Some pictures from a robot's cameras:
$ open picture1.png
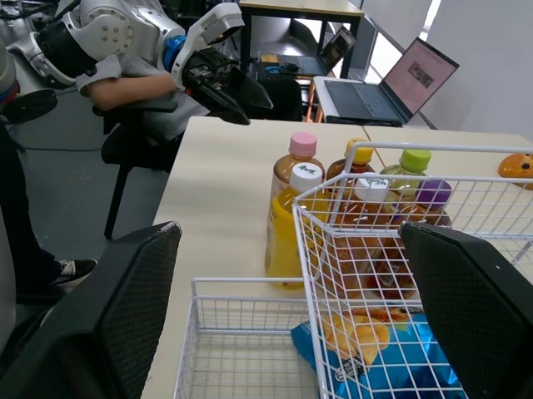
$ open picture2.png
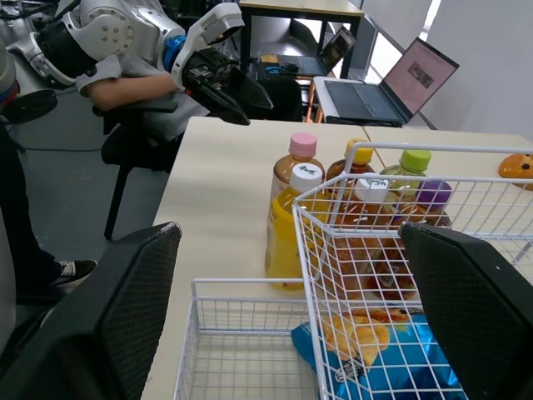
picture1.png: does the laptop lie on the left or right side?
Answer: right
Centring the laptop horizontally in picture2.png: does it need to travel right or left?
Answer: left
